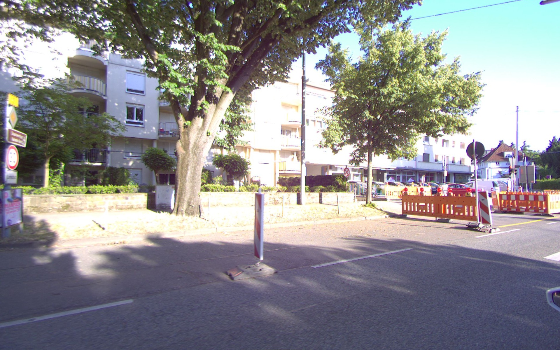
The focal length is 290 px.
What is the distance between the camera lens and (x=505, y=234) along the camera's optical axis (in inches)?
333

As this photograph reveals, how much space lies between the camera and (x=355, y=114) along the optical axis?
49.5 feet

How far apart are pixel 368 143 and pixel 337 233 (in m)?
7.94

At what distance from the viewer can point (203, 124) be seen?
402 inches

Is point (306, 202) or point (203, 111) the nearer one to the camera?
point (203, 111)

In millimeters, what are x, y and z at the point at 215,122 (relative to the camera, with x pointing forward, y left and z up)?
(10744, 2474, 1950)

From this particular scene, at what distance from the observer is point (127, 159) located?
2463 cm

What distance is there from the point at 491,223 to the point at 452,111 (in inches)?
201

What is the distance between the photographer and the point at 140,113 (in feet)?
90.6

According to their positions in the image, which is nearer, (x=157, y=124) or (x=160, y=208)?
(x=160, y=208)

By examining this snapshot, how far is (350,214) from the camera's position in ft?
42.0

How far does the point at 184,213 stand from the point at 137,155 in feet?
59.9

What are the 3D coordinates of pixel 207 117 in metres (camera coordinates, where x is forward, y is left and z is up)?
(10.29, 2.66, 2.06)

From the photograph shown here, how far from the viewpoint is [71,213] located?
35.1 ft

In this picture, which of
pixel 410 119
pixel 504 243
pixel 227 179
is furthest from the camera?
pixel 227 179

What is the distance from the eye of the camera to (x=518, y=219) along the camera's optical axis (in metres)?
12.1

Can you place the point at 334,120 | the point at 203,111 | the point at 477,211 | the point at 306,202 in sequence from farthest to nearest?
the point at 306,202, the point at 334,120, the point at 477,211, the point at 203,111

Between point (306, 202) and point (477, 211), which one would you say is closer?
point (477, 211)

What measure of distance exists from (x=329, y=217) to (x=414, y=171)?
38.7 m

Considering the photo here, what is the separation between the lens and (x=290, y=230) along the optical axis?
369 inches

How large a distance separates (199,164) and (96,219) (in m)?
3.68

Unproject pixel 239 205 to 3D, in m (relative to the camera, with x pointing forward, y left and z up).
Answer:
(14.30, 2.10, -1.37)

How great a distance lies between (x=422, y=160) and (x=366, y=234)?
4413cm
